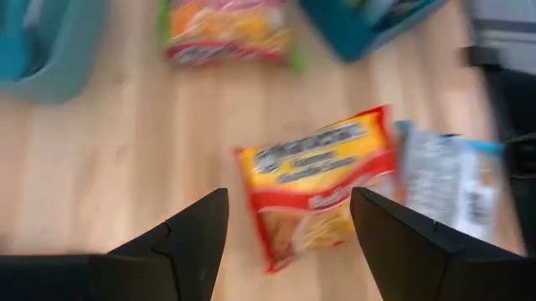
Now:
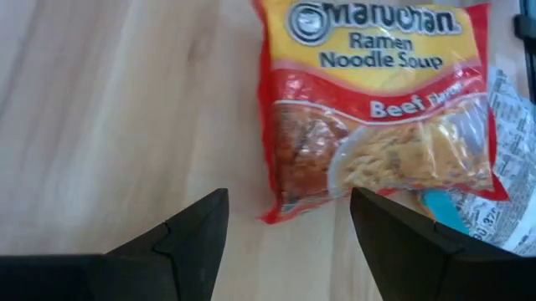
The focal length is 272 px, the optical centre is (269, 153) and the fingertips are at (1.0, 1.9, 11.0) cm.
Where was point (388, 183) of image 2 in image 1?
[336, 238]
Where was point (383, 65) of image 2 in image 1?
[315, 173]
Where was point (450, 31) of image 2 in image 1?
[358, 135]
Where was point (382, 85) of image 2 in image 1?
[317, 186]
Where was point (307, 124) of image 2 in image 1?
[276, 221]
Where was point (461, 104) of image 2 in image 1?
[372, 183]
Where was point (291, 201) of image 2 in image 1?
[281, 259]
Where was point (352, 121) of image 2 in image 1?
[301, 213]
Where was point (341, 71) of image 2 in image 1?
[290, 184]
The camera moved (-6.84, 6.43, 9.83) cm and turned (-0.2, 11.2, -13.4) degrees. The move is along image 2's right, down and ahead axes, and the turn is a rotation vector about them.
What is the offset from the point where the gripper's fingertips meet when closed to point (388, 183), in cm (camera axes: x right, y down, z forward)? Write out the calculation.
Same point in image 1: (336, 238)
Lens distortion: small
With the camera's turn undone = (336, 238) rotated by (0.2, -11.2, 13.4) degrees = (261, 242)
Disparity in x = 261 - 388 = -127 px
Pixels from centre = 261 - 269 = -8 px
Depth = (focal length · move right - pixels from centre · move ahead) / disparity = (272 · (-6.84) - (-8) · 9.83) / (-127) = (-1860.48 - (-78.64)) / (-127) = -1781.84 / (-127) = 14.0 cm
Right of the camera = (x - centre x) · depth / focal length = (388 - 269) · 14.0 / 272 = 6.1 cm
Down from the camera = (y - centre y) · depth / focal length = (183 - 153) · 14.0 / 272 = 1.5 cm
From the fingertips = (right, down, depth) - fingertips = (6.1, 1.5, 14.0) - (1.0, 1.9, 11.0) = (5.1, -0.4, 3.0) cm
Would closing now pinch that exact spot? no
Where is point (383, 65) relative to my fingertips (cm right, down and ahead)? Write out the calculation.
Same point in image 1: (315, 173)
Lens distortion: small
With the camera's turn undone = (315, 173) rotated by (0.2, -11.2, 13.4) degrees = (256, 176)
Disparity in x = 256 - 383 = -127 px
Pixels from centre = 256 - 269 = -13 px
Depth = (focal length · move right - pixels from centre · move ahead) / disparity = (272 · (-6.84) - (-13) · 9.83) / (-127) = (-1860.48 - (-127.79)) / (-127) = -1732.69 / (-127) = 13.6 cm
Right of the camera = (x - centre x) · depth / focal length = (383 - 269) · 13.6 / 272 = 5.7 cm
Down from the camera = (y - centre y) · depth / focal length = (65 - 153) · 13.6 / 272 = -4.4 cm
From the fingertips = (right, down, depth) - fingertips = (5.7, -4.4, 13.6) - (1.0, 1.9, 11.0) = (4.7, -6.3, 2.6) cm
Would closing now pinch that exact spot? no
